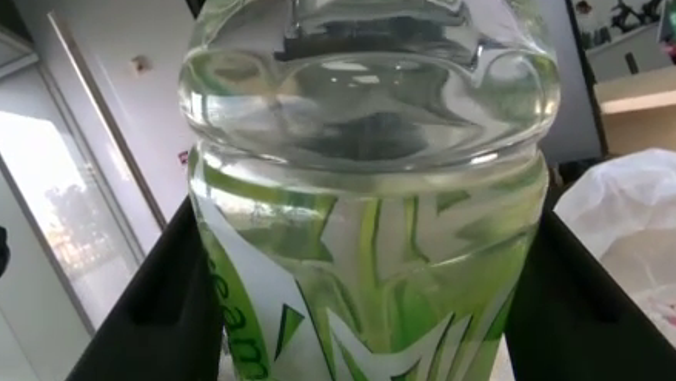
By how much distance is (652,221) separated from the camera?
0.606m

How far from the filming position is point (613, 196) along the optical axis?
629 millimetres

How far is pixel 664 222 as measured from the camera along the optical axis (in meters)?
0.586

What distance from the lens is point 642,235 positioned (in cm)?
62.9

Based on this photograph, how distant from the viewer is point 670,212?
0.562m

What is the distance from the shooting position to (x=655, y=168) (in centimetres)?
55.6

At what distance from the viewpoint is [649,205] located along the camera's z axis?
59.4 cm

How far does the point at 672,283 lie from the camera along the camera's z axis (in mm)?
597
